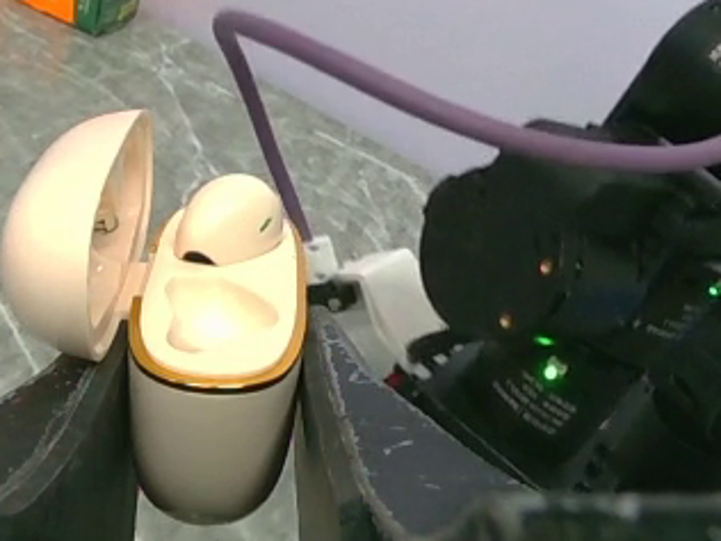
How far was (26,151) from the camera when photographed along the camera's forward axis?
24.59 inches

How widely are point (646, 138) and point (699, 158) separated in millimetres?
48

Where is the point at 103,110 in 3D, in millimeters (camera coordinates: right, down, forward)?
(-209, -130, 703)

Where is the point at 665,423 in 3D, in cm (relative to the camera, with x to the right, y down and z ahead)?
(15.9, 8.0, 49.4)

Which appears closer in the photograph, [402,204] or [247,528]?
[247,528]

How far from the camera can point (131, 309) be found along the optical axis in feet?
0.384

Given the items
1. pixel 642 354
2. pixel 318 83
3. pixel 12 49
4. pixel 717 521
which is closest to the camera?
pixel 717 521

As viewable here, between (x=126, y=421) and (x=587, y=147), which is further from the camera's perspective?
(x=587, y=147)

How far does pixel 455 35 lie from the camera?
2.607 ft

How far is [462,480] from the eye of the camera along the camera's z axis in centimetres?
8.0

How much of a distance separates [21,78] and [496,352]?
1.666ft

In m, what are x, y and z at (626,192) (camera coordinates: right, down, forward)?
(0.078, -0.023, 0.274)

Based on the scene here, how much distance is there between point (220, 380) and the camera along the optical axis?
0.348ft

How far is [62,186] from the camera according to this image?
0.106m

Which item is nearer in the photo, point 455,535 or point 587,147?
point 455,535

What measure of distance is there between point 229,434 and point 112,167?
37mm

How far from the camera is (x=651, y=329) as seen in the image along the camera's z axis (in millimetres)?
331

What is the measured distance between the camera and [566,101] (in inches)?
30.57

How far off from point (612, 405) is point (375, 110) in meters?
0.540

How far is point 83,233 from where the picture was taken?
0.102 m

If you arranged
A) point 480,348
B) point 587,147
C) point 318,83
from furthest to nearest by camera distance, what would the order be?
point 318,83, point 480,348, point 587,147

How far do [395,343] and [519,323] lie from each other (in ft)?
0.379
